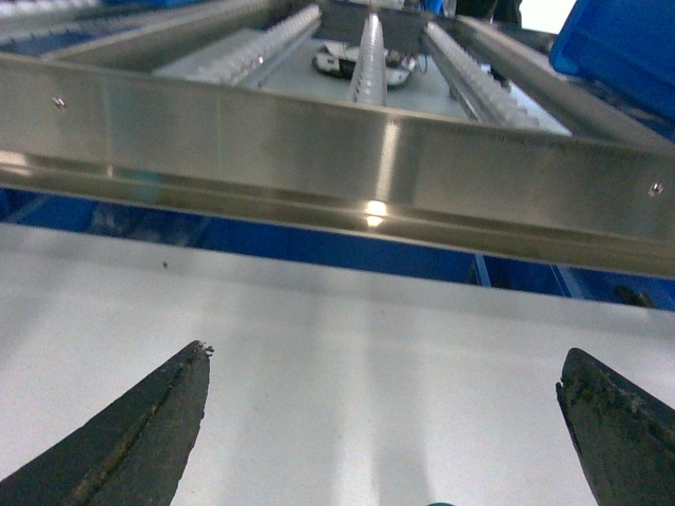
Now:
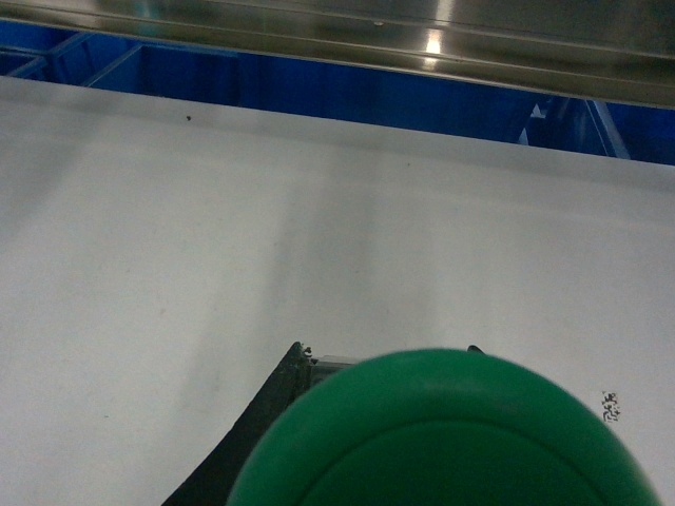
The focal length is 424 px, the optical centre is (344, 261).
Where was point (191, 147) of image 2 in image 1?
[166, 295]
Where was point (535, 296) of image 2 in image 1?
[511, 454]
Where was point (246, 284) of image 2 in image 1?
[222, 455]
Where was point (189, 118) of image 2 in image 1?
[165, 265]
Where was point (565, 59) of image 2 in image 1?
[518, 228]
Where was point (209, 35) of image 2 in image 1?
[192, 200]
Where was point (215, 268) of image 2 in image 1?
hidden
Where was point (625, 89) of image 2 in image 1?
[571, 251]
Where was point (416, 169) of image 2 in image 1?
[388, 315]
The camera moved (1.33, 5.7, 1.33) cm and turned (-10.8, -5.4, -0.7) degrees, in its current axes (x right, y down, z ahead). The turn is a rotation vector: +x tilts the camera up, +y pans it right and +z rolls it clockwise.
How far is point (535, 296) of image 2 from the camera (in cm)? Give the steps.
Same point in image 1: (511, 454)
Lens distortion: small
Without the rotation = (511, 454) rotated by (10.8, 5.4, 0.7) degrees = (544, 372)
Disparity in y = 372 - 296 = 76 px
Pixels from centre = 372 - 261 = 111 px
Depth = (focal length · move down - pixels from centre · move ahead) / disparity = (424 · 5.7 - 111 · 1.33) / 76 = (2416.8 - 147.63) / 76 = 2269.17 / 76 = 29.9 cm
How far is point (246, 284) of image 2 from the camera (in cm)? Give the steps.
Same point in image 1: (222, 455)
Lens distortion: small
Without the rotation = (222, 455) rotated by (10.8, 5.4, 0.7) degrees = (269, 361)
Disparity in y = 361 - 284 = 77 px
Pixels from centre = 361 - 261 = 100 px
Depth = (focal length · move down - pixels from centre · move ahead) / disparity = (424 · 5.7 - 100 · 1.33) / 77 = (2416.8 - 133) / 77 = 2283.8 / 77 = 29.7 cm
